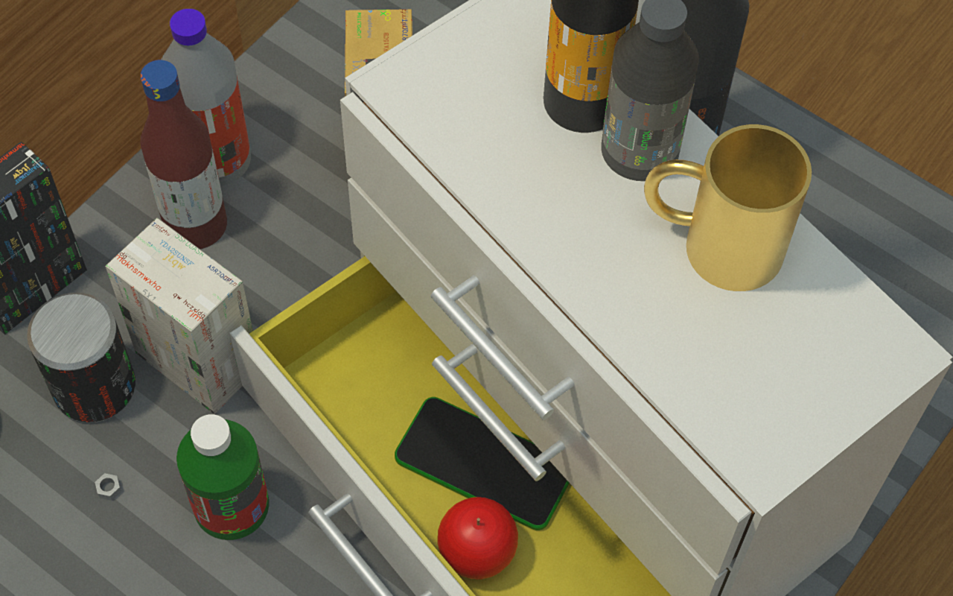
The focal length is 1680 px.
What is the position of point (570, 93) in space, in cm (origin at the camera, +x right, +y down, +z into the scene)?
(6.8, -14.7, 120.6)

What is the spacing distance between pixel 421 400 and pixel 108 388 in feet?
0.892

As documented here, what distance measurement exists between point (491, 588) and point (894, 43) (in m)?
1.433

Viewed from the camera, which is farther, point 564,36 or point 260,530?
point 260,530

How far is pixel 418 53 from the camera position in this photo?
127.7cm

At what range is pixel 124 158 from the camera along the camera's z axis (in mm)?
2321

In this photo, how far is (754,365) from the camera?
1150 millimetres

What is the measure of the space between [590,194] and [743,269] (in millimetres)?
131

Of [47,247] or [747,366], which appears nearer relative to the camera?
[747,366]

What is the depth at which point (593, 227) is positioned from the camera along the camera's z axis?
1203 mm

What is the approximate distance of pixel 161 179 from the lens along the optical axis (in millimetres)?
1477

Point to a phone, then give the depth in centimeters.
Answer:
(478, 463), 145.5 centimeters

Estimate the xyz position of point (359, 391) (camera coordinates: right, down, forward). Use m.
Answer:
(-0.104, 0.083, 1.496)

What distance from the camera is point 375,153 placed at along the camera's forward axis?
4.162 feet

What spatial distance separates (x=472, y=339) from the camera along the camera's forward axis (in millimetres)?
1219

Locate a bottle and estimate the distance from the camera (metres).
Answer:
(180, 160), 1.452 metres

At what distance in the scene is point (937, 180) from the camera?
7.927 feet

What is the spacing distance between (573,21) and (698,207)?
15.2 cm

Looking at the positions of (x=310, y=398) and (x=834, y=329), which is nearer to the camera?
(x=834, y=329)
